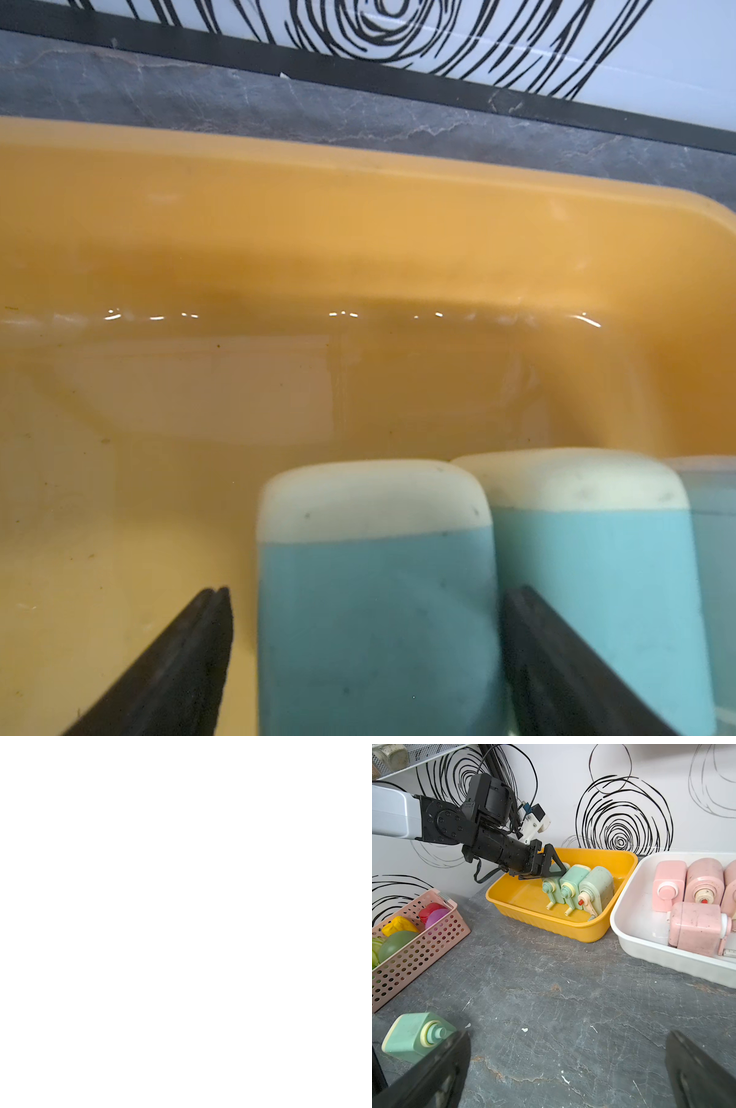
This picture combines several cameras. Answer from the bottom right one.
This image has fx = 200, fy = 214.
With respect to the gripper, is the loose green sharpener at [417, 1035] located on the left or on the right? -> left
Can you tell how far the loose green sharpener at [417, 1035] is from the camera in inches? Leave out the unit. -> 11.8
